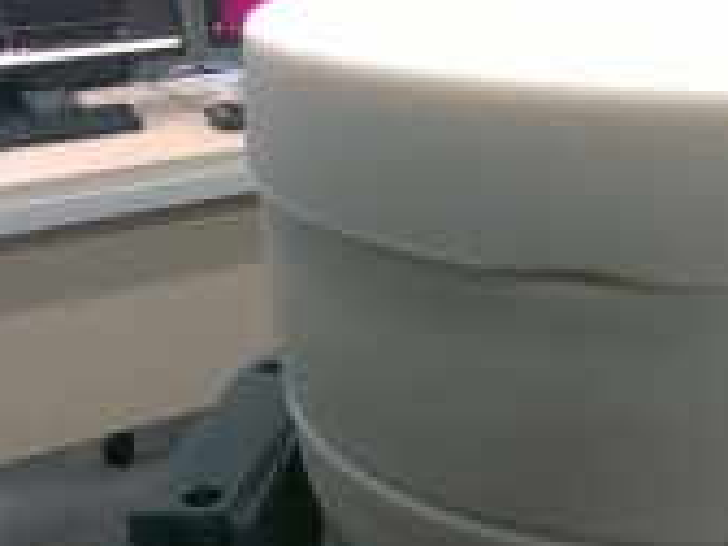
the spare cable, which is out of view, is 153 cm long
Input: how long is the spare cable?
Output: 153 cm
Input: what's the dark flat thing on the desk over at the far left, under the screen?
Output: it's a black computer keyboard.
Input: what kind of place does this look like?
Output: it looks like an office or lab workspace with a computer desk.
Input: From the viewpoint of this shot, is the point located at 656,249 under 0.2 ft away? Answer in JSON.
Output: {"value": true}
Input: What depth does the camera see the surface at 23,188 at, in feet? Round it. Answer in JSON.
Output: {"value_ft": 4}
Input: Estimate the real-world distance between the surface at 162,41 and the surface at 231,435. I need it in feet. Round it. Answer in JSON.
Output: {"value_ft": 6}
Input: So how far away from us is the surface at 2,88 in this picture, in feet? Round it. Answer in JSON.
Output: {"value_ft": 6}
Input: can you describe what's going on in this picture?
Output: a big, pale rounded object with seams running around it fills most of the right side, with a dark bracket-like part next to it. behind it there's a light wood-toned desk with a keyboard, a mouse and part of a monitor. the whole shot is a bit blurry.
